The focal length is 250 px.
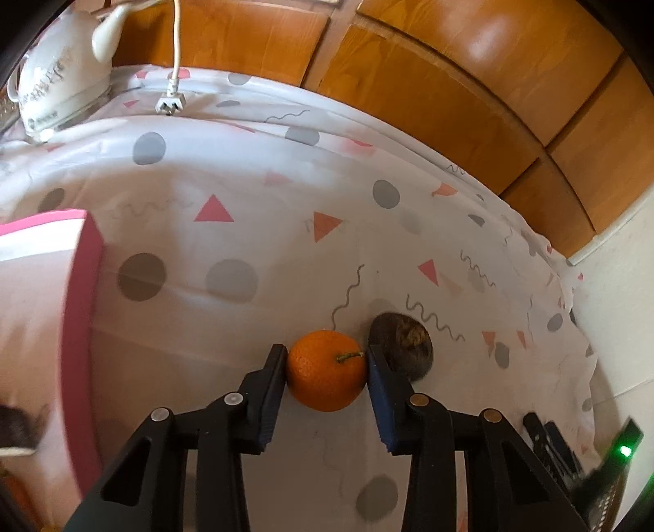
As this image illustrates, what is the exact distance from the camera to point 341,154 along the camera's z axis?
210 millimetres

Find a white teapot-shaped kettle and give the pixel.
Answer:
[53, 86]

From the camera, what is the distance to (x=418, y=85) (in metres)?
0.238

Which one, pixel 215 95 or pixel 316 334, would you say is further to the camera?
pixel 215 95

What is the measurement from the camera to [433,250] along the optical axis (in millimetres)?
232

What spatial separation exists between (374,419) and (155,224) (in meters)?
0.180

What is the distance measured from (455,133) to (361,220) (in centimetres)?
25.0

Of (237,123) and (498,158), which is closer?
(237,123)

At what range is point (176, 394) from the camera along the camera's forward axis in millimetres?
97

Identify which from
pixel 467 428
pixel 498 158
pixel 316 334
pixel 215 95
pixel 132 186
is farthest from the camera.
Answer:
pixel 498 158

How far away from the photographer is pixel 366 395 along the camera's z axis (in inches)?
5.33

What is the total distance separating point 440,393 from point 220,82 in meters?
0.406

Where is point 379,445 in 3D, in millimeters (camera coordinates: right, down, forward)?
(31, 93, 122)

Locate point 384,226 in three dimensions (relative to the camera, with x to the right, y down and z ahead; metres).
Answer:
(0.053, -0.053, 0.216)

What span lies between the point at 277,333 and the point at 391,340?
6.3cm

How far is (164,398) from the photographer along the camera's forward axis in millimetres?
93

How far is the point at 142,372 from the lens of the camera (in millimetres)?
93

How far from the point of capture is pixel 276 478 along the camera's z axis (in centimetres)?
9.5

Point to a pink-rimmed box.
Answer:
[78, 327]
